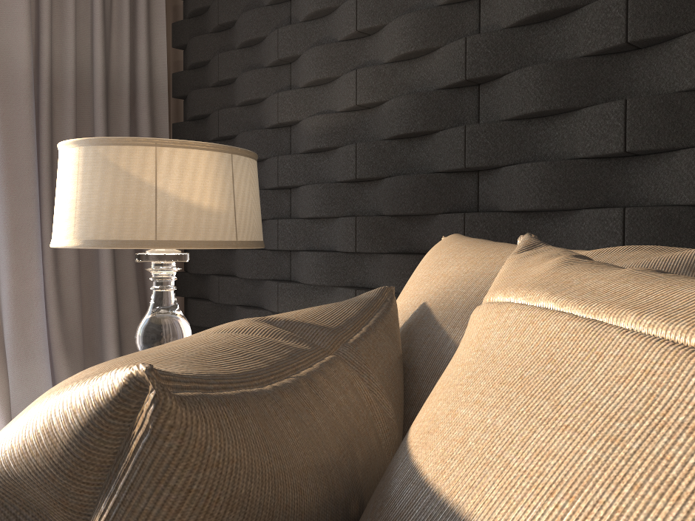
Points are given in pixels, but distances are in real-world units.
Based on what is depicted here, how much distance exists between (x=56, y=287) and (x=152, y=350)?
2252 millimetres

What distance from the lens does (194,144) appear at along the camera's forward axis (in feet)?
4.65

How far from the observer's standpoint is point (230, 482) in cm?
25

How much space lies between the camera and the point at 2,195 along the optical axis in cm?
239

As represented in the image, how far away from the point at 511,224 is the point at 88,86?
1.93m

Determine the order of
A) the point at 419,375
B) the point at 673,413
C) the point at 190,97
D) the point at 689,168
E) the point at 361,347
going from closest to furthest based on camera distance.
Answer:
the point at 673,413
the point at 361,347
the point at 419,375
the point at 689,168
the point at 190,97

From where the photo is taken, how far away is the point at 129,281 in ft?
8.69

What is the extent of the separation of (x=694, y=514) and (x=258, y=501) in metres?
0.16

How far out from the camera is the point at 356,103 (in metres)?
1.77

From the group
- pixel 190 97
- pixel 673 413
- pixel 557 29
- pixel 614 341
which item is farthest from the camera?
pixel 190 97

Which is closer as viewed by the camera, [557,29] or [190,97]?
[557,29]

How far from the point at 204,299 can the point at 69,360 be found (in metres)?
0.50

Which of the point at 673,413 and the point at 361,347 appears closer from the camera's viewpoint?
the point at 673,413

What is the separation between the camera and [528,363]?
306 millimetres

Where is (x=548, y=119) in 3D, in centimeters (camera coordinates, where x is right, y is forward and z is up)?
(42, 132, 30)

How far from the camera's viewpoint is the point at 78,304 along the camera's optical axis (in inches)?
99.4

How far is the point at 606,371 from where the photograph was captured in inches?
10.3

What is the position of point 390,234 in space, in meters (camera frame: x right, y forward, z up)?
(0.11, 1.70, 0.07)

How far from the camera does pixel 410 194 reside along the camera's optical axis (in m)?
1.60

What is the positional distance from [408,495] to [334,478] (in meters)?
0.07

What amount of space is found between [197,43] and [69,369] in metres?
1.27

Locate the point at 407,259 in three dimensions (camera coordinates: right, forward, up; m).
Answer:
(0.15, 1.61, 0.00)

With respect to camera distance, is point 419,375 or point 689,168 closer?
point 419,375
